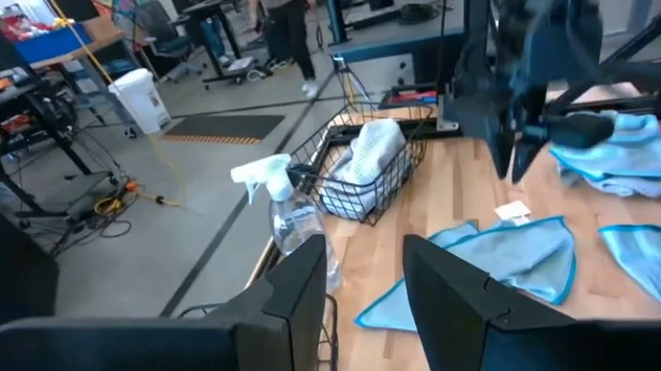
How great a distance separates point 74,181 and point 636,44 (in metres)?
3.704

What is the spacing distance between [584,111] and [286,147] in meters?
2.244

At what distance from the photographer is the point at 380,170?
2.209 feet

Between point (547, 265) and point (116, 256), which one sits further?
point (116, 256)

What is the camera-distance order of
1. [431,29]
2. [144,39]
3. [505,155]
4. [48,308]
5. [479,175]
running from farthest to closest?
[144,39]
[48,308]
[431,29]
[479,175]
[505,155]

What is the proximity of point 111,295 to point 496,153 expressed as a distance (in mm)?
2221

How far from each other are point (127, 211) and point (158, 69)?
11.115ft

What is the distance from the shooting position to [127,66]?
391.9 centimetres

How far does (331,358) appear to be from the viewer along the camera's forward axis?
0.469m

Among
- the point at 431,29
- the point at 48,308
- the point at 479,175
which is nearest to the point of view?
the point at 479,175

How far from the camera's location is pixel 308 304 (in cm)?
7.3

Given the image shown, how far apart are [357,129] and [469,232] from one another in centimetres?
46.0

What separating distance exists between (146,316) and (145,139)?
2.502m

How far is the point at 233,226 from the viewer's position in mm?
2153

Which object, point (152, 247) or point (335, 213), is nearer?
point (335, 213)

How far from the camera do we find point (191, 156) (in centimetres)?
309.1

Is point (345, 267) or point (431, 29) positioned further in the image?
point (431, 29)

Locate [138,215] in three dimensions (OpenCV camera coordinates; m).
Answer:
(-1.443, 0.229, 2.545)

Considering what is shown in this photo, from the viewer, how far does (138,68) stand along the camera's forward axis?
391.5 cm

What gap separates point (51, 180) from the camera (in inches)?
127.10

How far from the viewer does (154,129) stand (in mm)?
3790

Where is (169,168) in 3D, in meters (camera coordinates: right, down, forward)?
(-1.418, -0.147, 2.999)

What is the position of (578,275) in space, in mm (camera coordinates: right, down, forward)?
(353, 128, 471)
